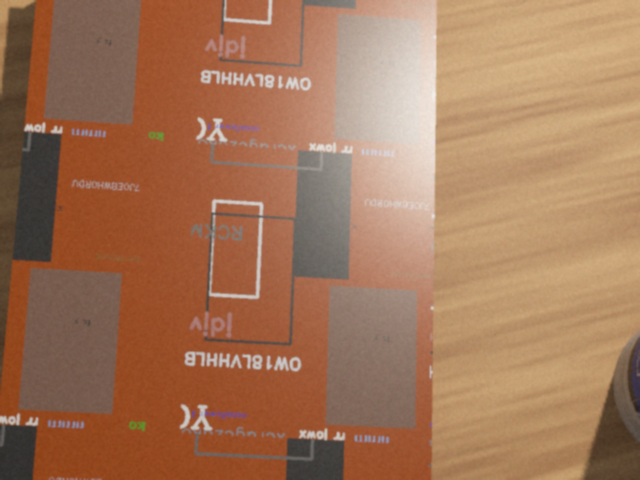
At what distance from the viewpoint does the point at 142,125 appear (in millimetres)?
465

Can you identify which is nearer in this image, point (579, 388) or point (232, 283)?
point (232, 283)

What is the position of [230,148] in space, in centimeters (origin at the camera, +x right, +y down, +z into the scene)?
(-2.8, -2.9, 46.6)

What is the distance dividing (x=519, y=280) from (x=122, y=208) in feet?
0.45

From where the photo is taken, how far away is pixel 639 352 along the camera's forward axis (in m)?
0.47

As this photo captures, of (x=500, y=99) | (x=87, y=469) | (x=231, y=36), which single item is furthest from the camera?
(x=500, y=99)

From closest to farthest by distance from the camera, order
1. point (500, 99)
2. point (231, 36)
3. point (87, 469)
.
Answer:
point (87, 469)
point (231, 36)
point (500, 99)

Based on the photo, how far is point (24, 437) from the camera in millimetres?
435

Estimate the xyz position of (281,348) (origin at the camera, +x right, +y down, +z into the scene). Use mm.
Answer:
(-12, 33, 451)

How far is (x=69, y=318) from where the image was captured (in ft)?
1.46

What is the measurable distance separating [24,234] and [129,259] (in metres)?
0.03

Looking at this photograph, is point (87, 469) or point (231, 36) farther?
point (231, 36)

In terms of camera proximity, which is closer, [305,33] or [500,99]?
[305,33]

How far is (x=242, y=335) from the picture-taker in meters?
0.45

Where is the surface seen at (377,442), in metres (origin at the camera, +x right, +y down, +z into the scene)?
(0.018, 0.062, 0.447)

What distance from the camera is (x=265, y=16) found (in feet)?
1.57

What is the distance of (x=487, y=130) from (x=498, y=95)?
0.01 metres

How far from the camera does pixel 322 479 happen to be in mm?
442

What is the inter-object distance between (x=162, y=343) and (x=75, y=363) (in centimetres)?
2.7

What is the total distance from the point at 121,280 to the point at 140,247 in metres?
0.01

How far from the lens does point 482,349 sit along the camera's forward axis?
0.49 metres

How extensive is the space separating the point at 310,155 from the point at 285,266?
3.8cm

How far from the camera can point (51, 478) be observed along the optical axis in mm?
432
